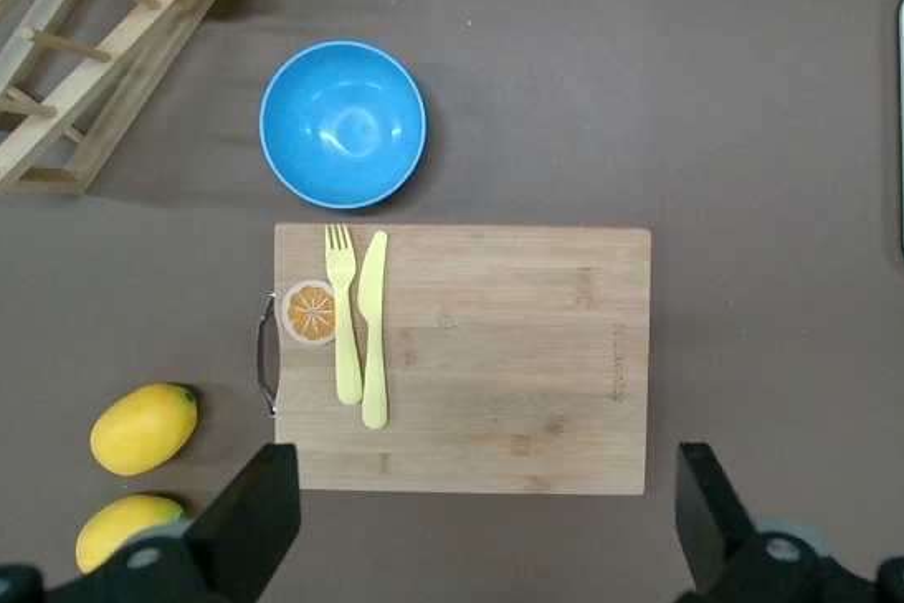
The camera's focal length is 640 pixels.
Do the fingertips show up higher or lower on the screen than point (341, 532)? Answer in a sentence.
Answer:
In the 2D image, the fingertips appear higher than point (341, 532).
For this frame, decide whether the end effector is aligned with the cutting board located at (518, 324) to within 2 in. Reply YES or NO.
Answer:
NO
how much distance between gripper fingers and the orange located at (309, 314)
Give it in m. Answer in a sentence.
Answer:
The distance separating the orange located at (309, 314) from the fingertips is 0.433 m.
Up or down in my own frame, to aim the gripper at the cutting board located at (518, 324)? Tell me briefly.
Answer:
It's down.
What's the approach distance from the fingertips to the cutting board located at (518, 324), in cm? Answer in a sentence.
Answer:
Projected onto the approach axis, the distance from the fingertips to the cutting board located at (518, 324) comes to 39.2 cm.
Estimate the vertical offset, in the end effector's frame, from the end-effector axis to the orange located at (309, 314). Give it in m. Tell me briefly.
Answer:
The gripper should go 0.059 m down.
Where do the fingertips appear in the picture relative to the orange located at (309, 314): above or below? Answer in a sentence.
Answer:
In the picture, the fingertips are below the orange located at (309, 314).
